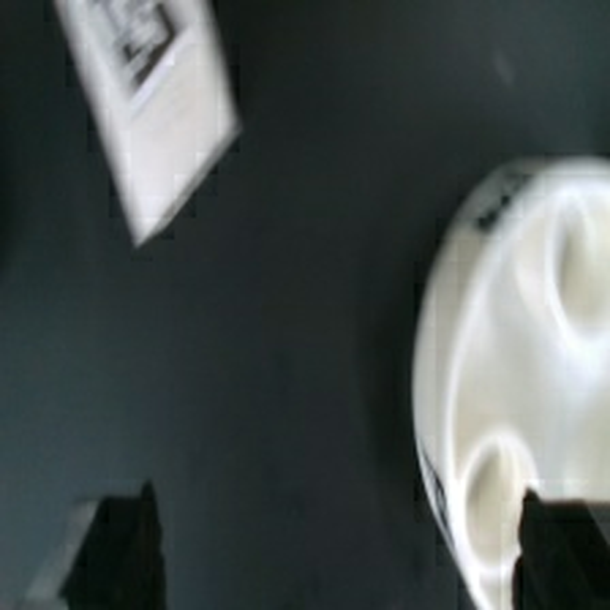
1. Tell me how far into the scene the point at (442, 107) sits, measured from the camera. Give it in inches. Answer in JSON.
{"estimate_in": 6.8}
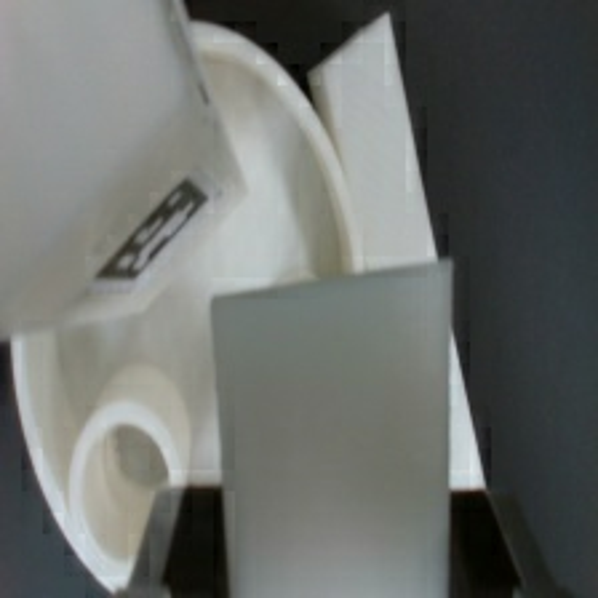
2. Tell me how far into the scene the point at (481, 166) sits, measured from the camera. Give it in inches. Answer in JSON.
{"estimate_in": 6.3}
